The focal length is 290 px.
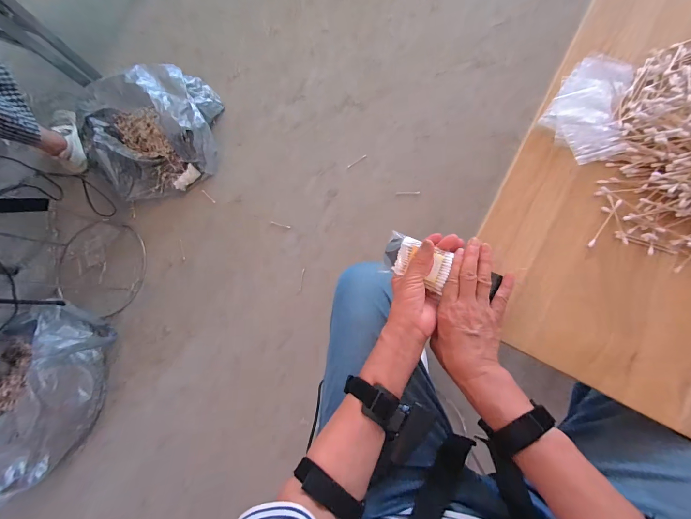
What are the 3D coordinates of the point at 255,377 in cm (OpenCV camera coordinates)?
(-29.1, 38.4, 95.7)

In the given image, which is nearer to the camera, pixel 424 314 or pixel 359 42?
pixel 424 314

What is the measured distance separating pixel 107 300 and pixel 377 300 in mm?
1032

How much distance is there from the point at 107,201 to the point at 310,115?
2.487 ft

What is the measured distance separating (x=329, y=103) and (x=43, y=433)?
127.2 cm

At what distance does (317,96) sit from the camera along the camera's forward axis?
1.030 m

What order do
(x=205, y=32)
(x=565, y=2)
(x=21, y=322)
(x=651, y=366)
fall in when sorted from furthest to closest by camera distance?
(x=205, y=32)
(x=565, y=2)
(x=21, y=322)
(x=651, y=366)

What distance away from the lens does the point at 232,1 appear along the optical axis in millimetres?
1067

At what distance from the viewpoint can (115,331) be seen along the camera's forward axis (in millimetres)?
995

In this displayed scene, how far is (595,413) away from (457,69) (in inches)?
38.18

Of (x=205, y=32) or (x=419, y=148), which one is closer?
(x=419, y=148)

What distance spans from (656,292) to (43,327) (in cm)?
132.5

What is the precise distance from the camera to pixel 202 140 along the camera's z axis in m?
0.966

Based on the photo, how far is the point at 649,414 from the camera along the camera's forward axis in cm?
35.4

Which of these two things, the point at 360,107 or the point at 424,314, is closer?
the point at 424,314

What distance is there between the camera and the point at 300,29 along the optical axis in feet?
3.421

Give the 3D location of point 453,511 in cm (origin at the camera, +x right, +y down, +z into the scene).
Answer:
(11.4, 26.7, 31.1)

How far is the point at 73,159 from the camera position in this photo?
3.343 feet

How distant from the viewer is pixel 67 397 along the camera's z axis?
2.655 ft

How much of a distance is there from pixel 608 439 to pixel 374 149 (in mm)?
880

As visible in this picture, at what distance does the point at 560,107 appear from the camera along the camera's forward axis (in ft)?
1.334

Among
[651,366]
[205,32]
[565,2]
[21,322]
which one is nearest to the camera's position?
[651,366]

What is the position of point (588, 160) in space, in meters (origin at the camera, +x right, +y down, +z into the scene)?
(0.327, -0.133, 0.397)
